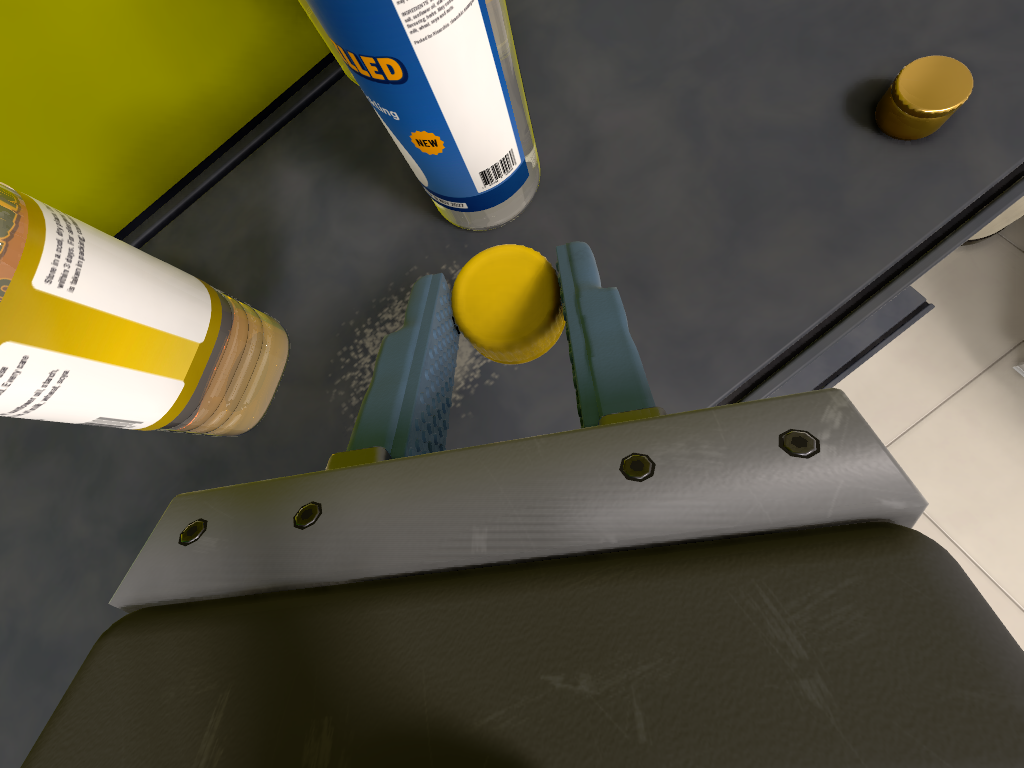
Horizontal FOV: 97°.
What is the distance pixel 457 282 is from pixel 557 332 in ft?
0.119

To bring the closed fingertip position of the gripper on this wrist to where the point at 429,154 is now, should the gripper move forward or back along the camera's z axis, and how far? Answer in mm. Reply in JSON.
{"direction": "forward", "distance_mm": 52}

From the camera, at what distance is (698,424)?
0.065 metres

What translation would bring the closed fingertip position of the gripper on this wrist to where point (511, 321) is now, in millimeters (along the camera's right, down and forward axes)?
(2, 13, -10)

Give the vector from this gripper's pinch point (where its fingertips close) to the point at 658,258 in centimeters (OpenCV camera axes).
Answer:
(8.0, -3.4, 9.3)

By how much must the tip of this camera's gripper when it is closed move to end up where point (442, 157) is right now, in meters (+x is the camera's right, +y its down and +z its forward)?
(-0.029, -0.068, 0.052)

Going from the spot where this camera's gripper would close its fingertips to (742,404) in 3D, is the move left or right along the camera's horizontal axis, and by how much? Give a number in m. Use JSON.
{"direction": "right", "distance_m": 0.036}

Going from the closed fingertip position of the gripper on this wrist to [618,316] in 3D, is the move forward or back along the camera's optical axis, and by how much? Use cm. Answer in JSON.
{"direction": "back", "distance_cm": 4.3}

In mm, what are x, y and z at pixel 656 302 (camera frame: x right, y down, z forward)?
(76, -43, 240)

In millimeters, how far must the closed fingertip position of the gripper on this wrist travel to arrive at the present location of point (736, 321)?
139

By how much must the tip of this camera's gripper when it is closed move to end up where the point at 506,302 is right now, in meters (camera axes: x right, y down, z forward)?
(0.000, 0.007, -0.009)

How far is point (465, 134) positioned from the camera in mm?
192

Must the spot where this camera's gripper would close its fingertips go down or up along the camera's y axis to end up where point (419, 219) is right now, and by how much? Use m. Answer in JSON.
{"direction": "up", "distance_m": 0.068}

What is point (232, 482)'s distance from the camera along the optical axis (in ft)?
0.881

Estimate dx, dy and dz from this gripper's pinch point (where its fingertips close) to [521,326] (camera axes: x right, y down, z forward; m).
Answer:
(0.005, 0.015, -0.011)

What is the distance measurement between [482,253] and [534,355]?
37 mm

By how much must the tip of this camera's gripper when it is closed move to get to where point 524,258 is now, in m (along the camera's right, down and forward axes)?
(0.006, -0.007, -0.007)

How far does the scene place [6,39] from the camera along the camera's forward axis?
225 millimetres

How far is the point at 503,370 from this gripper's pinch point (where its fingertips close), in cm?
10.1

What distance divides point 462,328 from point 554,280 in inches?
1.27
